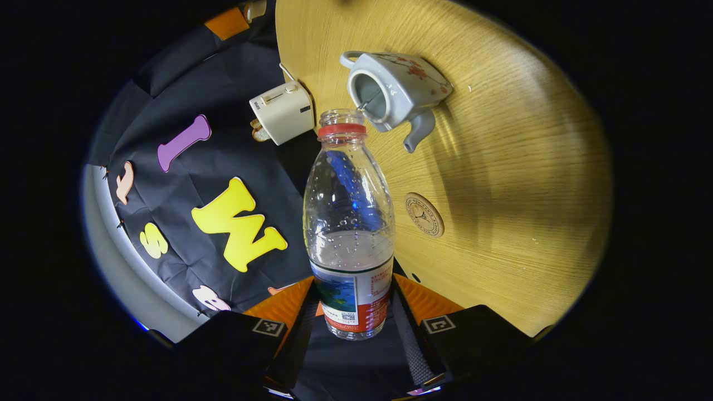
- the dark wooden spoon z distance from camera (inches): Dark wooden spoon not found.
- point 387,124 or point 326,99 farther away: point 326,99
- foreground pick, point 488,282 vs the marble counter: Not in the image.
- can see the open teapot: Yes.
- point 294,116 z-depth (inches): 14
